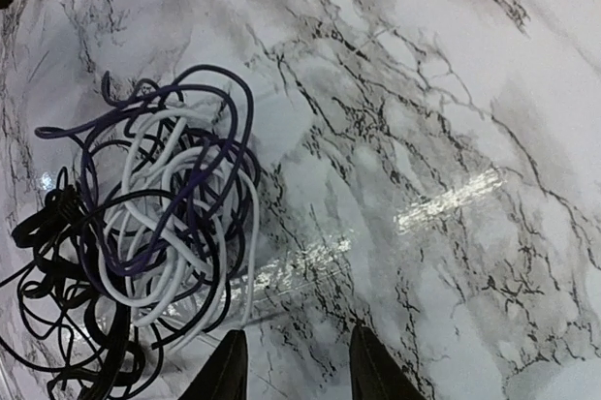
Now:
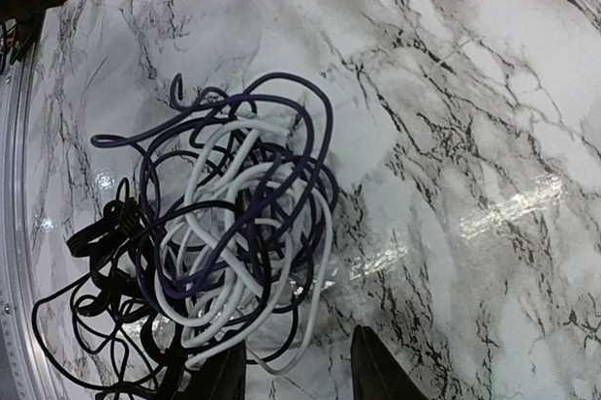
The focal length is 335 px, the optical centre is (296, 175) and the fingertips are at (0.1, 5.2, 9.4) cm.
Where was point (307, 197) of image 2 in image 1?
[234, 177]
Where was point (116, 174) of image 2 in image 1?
[57, 164]
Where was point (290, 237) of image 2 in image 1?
[218, 217]
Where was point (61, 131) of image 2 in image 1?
[4, 126]
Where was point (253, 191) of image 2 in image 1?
[183, 174]
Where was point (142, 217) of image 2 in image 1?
[81, 204]
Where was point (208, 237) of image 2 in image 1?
[147, 219]
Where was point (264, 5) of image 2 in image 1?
[196, 0]
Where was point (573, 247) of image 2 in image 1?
[485, 217]
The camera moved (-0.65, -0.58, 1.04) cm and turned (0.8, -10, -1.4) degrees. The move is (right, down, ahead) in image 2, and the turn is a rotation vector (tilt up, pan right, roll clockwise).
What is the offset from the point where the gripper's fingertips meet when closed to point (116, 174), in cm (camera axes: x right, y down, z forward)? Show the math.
In image 1: (57, 164)
Lens distortion: too large to triangulate
Estimated depth: about 17.0 cm
Right of the camera: about -10.1 cm
Down from the camera: about -0.1 cm
From the fingertips = (right, down, depth) - fingertips = (-10.1, -0.1, 17.0) - (0.1, 5.2, 9.4) = (-10.2, -5.3, 7.6) cm
Is that point where the fingertips would close? no
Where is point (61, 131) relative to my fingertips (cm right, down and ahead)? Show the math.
In image 1: (4, 126)
Lens distortion: too large to triangulate
Estimated depth: about 20.9 cm
Right of the camera: about -17.8 cm
Down from the camera: about -3.4 cm
From the fingertips = (right, down, depth) - fingertips = (-17.8, -3.4, 20.9) - (0.1, 5.2, 9.4) = (-17.9, -8.6, 11.5) cm
Is that point where the fingertips would close? no
